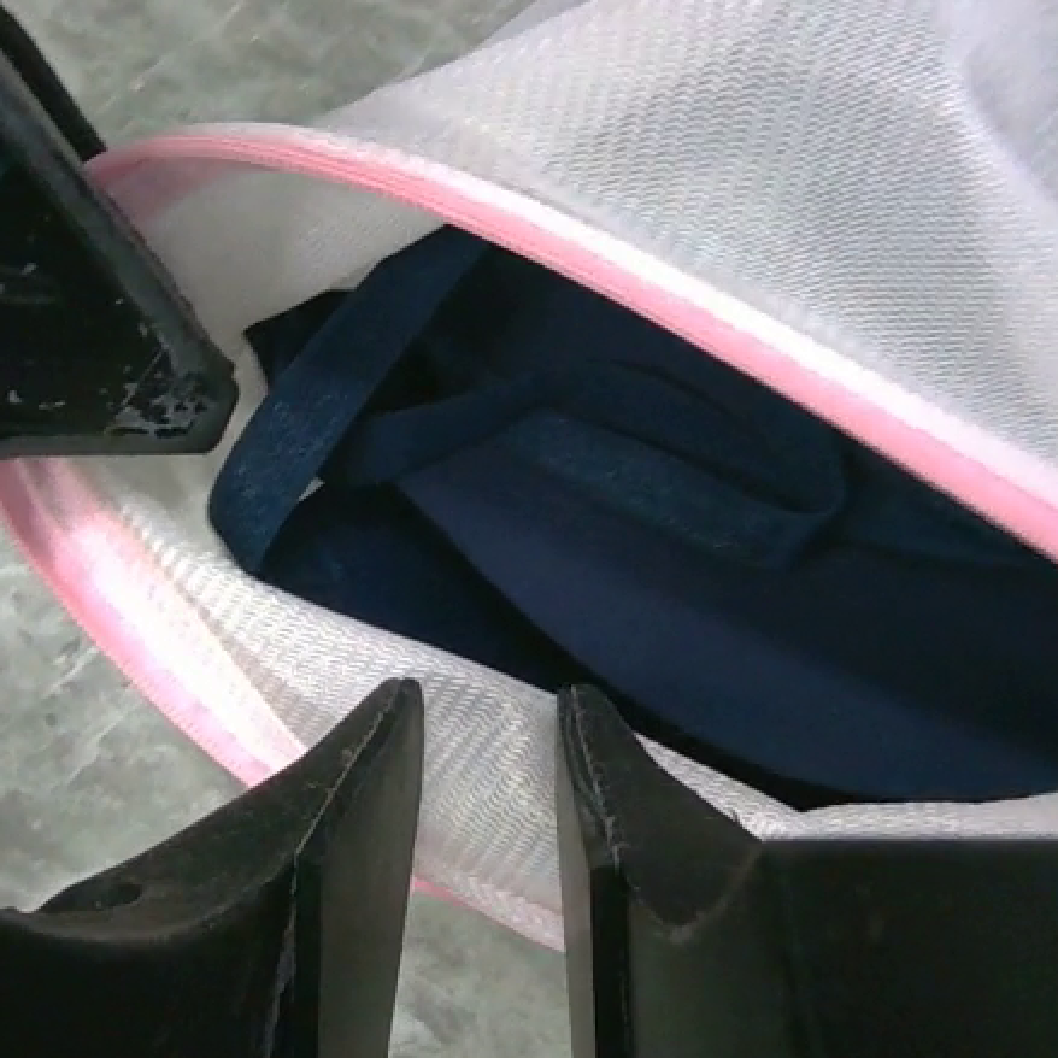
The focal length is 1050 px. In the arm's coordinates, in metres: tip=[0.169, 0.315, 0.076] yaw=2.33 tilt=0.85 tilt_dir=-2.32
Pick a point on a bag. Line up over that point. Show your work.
Bag: at (1011, 222)
Spot straight below the gripper: (492, 701)
Gap right in the picture ≈ 0.066 m
Gap up in the picture ≈ 0.062 m
Picture right, in the arm's axes = (cos(yaw), sin(yaw)) = (cos(2.33), sin(2.33)) = (-0.688, 0.725)
Picture up, in the arm's axes = (-sin(yaw), cos(yaw)) = (-0.725, -0.688)
Move = gap right · picture right + gap up · picture up = 0.066 · (-0.688, 0.725) + 0.062 · (-0.725, -0.688) = (-0.090, 0.005) m
Target = tip + move = (0.169, 0.315) + (-0.090, 0.005) = (0.079, 0.320) m
Distance to move = √((-0.090)² + 0.005²) = 0.090 m
Lined up already (within 0.02 m)? 0.090 ≥ 0.02, so no
